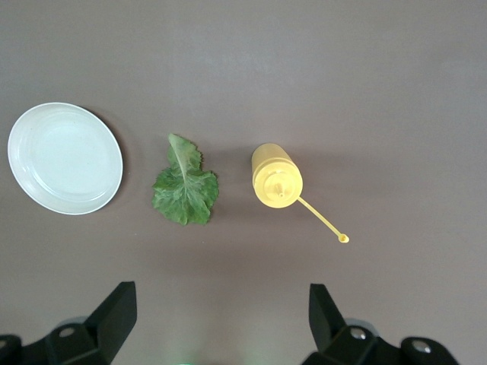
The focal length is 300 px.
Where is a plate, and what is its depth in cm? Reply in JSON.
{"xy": [65, 155], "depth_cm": 52.5}
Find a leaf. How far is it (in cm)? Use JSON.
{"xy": [185, 189], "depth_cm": 52.6}
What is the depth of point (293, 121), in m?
0.512
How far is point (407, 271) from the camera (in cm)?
58.6
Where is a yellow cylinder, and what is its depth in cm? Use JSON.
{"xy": [276, 176], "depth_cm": 36.3}
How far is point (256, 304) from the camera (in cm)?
61.0
